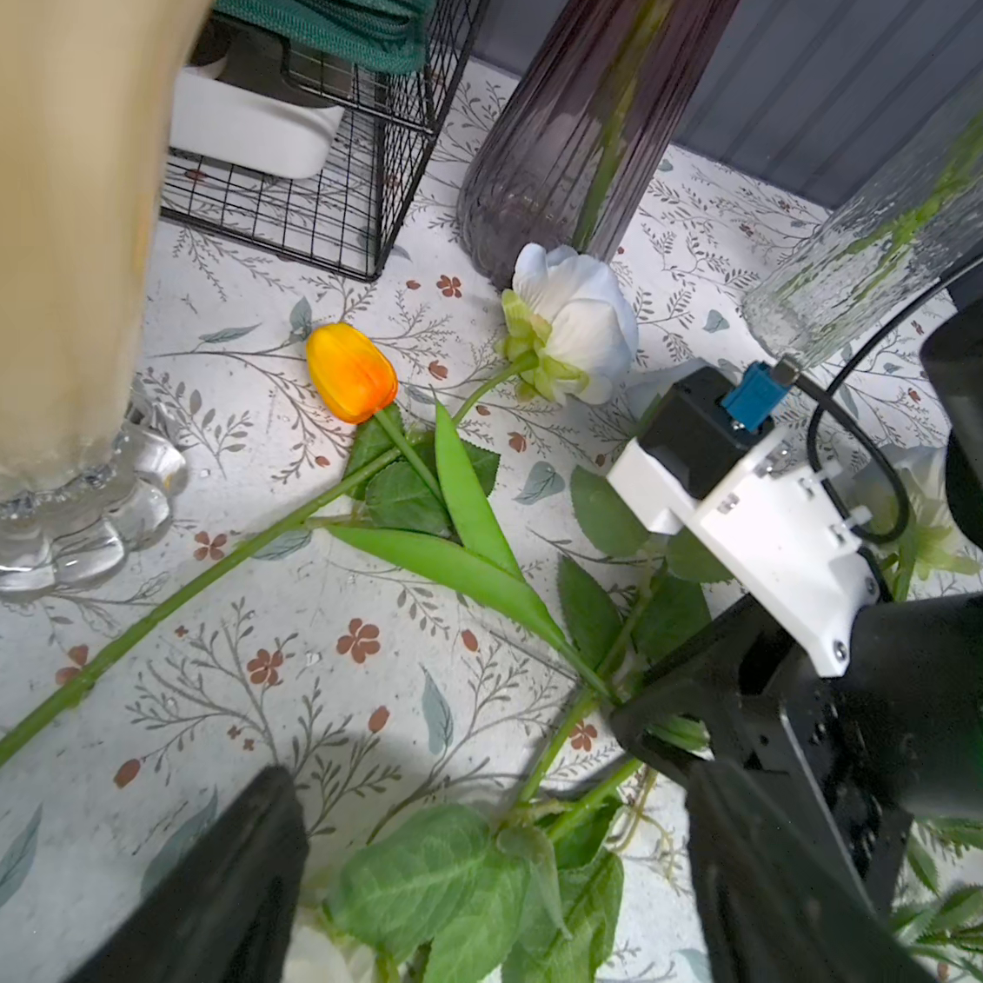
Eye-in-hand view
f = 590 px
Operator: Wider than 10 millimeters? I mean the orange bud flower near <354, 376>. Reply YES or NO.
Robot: YES
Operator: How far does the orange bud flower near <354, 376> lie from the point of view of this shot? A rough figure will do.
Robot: 10 inches
